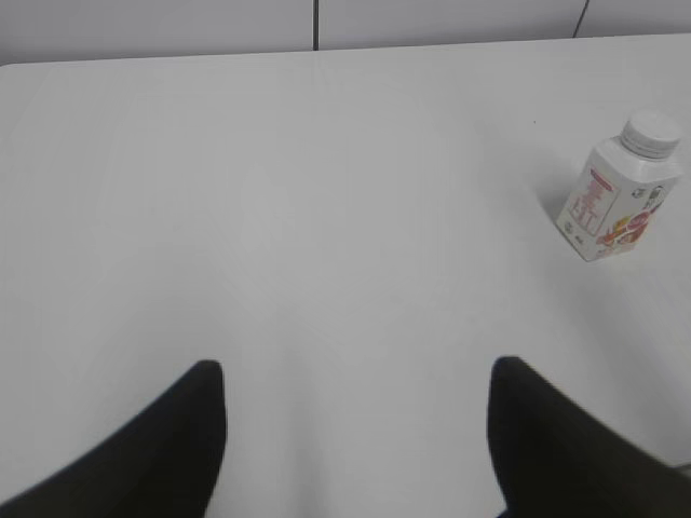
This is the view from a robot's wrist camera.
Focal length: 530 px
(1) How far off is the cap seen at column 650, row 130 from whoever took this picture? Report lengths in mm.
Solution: Approx. 412 mm.
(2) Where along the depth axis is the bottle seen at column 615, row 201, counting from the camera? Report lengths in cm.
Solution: Approx. 43.3 cm.
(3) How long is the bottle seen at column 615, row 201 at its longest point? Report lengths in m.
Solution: Approx. 0.129 m.
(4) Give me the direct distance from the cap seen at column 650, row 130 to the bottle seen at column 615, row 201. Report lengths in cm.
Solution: Approx. 5.9 cm.
